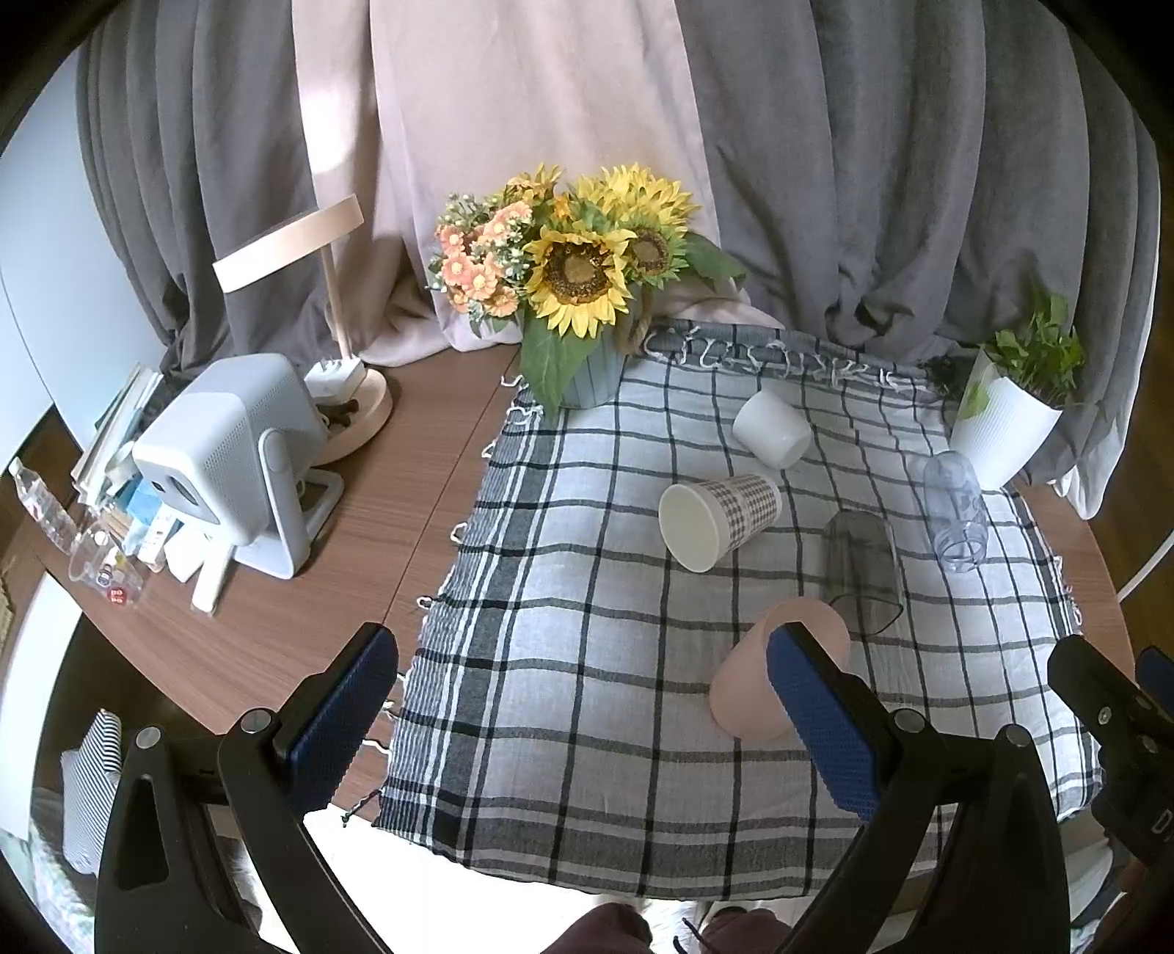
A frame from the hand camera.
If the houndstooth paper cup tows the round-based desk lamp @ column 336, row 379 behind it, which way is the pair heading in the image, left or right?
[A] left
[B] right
B

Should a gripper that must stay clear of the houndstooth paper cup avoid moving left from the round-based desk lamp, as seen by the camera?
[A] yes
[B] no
B

